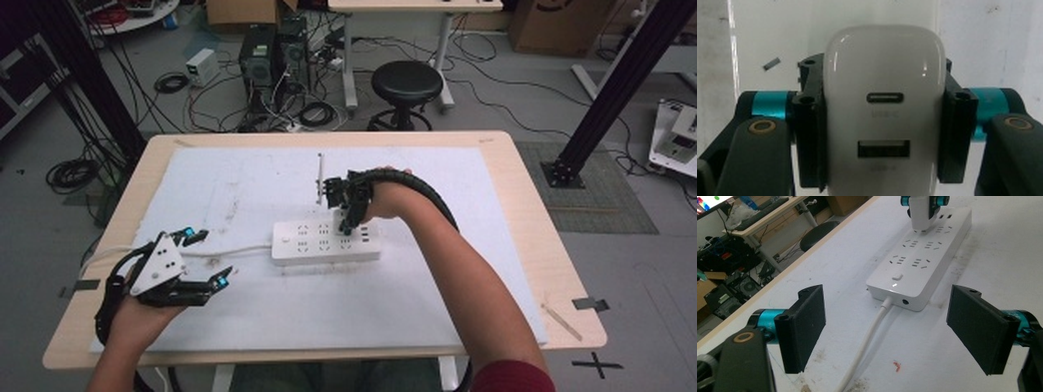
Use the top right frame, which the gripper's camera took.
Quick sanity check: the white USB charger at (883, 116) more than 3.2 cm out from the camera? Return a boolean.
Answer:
true
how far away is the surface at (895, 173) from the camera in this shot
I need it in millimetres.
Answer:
About 78 mm from the camera.
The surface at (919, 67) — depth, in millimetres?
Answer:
74 mm from the camera.
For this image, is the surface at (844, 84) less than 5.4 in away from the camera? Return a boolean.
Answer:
true
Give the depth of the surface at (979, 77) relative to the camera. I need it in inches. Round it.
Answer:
About 7 in.
